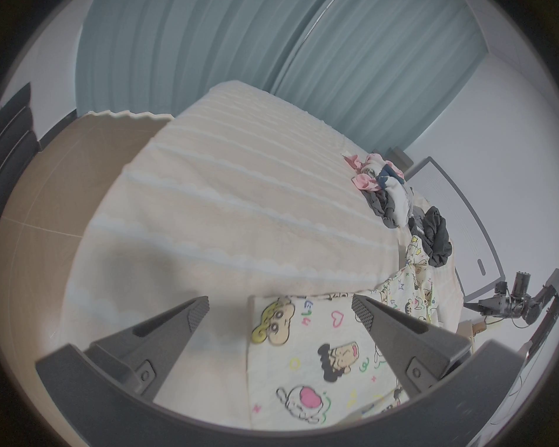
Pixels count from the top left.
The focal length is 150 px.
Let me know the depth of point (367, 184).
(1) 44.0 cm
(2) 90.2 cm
1
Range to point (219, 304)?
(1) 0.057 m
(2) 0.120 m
2
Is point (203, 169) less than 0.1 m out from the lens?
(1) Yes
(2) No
2
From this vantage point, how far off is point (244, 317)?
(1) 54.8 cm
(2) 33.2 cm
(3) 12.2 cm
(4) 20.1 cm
3
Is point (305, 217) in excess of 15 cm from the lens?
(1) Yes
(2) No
1
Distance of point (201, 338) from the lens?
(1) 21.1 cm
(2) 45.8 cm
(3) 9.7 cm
3
